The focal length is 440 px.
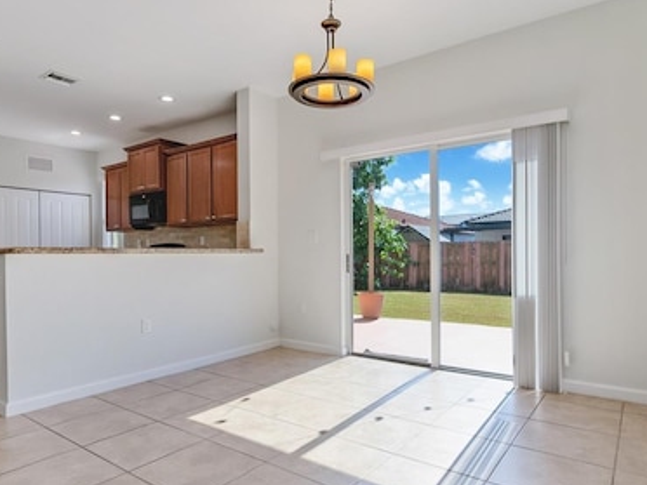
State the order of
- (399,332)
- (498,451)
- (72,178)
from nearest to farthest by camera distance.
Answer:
(498,451) → (399,332) → (72,178)

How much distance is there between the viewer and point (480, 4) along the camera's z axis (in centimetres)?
335

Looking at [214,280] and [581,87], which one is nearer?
[581,87]

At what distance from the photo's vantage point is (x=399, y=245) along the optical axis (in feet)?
14.8

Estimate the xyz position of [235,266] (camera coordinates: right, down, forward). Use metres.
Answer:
(-0.95, 0.27, 4.68)

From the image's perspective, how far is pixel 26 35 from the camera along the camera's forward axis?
364 cm

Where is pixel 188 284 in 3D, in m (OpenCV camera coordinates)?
(-1.30, 0.41, 4.18)

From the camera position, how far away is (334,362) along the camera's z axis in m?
4.40

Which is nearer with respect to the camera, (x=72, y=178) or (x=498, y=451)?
(x=498, y=451)

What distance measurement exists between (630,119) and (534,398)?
83.6 inches

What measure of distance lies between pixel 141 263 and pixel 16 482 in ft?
6.51

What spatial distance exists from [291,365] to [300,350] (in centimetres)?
71

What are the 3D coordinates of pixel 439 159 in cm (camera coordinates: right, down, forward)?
(106, -77, 417)

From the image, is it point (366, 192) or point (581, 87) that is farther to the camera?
point (366, 192)

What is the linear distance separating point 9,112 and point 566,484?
6.77 m

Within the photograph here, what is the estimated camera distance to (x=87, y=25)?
3.51 metres

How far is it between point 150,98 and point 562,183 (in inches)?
175

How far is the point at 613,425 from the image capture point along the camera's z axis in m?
2.80

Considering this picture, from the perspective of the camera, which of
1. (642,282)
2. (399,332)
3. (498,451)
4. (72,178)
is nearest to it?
(498,451)

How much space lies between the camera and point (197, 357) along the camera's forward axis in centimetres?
422

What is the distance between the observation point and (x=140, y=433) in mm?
2637

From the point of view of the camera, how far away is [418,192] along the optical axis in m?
4.34

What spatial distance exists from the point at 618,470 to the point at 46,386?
3.57 meters
